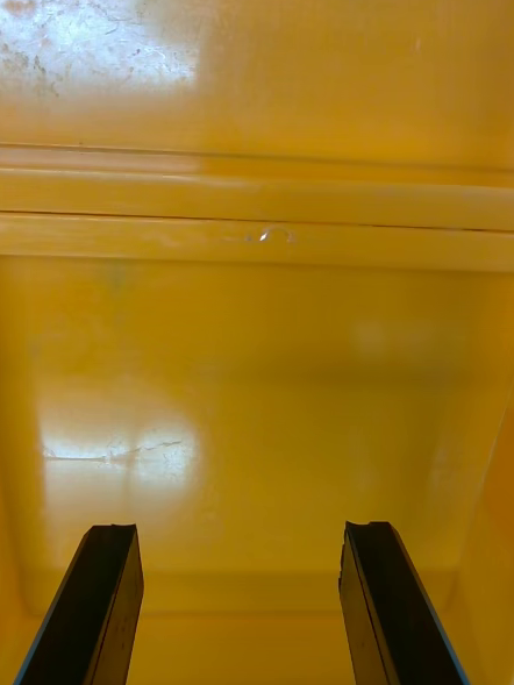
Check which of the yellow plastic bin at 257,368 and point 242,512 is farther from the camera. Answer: Point 242,512
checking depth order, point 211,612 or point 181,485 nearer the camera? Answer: Point 181,485
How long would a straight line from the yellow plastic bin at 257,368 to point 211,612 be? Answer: About 7.7 inches
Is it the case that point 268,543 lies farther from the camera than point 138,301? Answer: Yes
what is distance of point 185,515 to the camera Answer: About 11.6 inches
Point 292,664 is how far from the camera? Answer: About 12.4 inches
